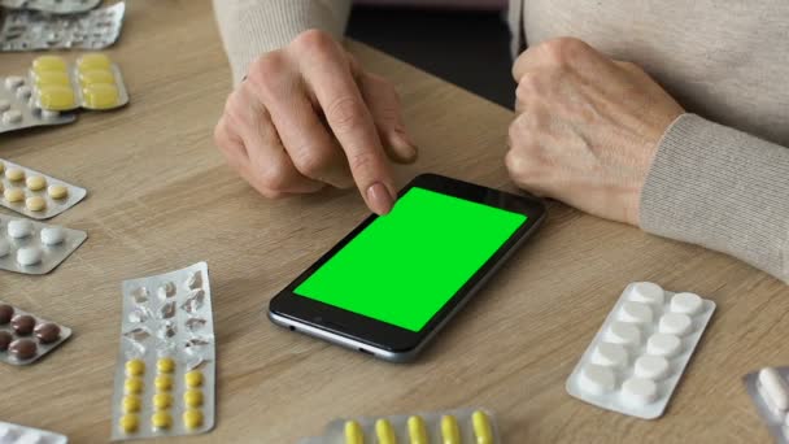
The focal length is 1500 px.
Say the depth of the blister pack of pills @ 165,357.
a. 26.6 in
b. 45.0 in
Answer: a
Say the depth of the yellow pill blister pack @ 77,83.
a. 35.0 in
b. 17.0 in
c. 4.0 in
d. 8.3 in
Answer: a
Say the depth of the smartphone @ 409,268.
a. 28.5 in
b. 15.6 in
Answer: a
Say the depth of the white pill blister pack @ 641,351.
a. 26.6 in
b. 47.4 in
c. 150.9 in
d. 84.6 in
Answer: a
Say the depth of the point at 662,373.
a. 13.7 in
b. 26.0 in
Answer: b
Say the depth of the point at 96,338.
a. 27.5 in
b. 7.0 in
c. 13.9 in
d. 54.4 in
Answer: a
